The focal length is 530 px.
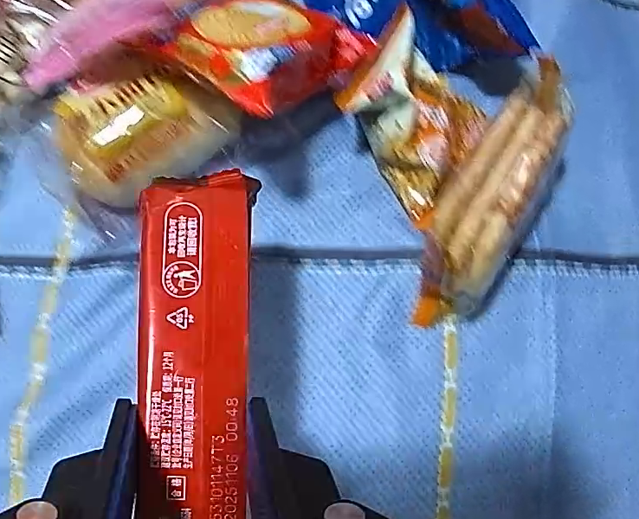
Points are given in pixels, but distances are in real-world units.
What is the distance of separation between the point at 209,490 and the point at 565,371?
14.1cm

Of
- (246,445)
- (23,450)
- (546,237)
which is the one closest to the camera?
(246,445)

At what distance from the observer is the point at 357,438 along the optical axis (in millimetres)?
175

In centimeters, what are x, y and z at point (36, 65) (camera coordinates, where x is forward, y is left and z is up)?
(18.4, 11.1, 8.1)

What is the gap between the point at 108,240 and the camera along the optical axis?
19.8cm

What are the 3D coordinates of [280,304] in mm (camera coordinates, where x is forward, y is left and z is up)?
(191, 14, -16)

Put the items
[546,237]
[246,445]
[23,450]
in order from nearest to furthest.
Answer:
[246,445], [23,450], [546,237]

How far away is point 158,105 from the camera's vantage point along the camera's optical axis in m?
0.182

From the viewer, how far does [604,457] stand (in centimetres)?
17.3

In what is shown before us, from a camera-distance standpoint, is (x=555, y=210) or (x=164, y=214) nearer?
(x=164, y=214)

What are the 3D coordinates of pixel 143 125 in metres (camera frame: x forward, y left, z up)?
(0.180, 0.062, 0.049)

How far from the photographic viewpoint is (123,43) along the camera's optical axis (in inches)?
6.45

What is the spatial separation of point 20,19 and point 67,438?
0.594ft

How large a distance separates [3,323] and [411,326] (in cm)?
15.8

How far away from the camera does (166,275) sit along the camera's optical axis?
4.75 inches

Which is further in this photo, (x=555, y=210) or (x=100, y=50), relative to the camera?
(x=555, y=210)

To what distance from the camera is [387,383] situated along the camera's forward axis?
0.596ft

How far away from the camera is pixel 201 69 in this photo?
0.158 meters

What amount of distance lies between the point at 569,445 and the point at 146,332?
0.155 m

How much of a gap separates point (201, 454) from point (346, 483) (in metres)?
0.077

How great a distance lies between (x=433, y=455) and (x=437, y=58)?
15.8 cm

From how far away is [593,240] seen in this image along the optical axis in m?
0.202

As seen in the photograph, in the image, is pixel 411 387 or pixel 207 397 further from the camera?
pixel 411 387
